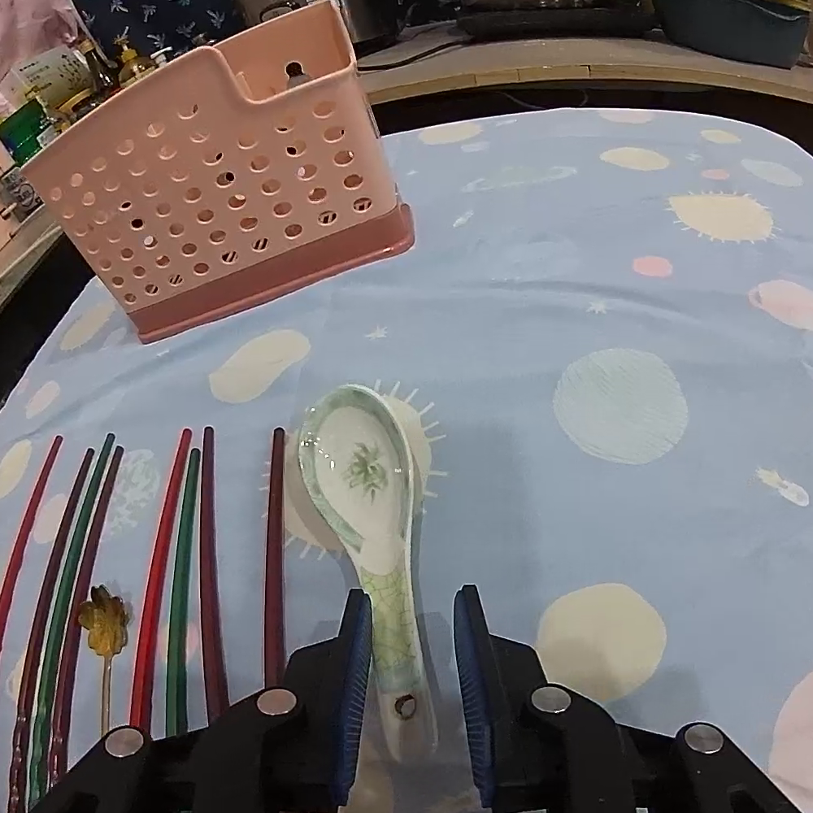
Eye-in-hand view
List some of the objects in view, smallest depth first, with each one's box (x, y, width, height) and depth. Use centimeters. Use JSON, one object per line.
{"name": "green chopstick", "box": [28, 433, 87, 377], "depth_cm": 13.6}
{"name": "red chopstick", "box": [129, 428, 64, 306], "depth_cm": 14.7}
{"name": "red chopstick", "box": [198, 426, 32, 298], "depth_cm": 15.2}
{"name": "red chopstick", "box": [48, 446, 76, 339], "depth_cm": 15.4}
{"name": "white ceramic spoon", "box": [298, 385, 139, 376], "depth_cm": 16.6}
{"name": "pink plastic basket", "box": [24, 1, 390, 340], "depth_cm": 19.9}

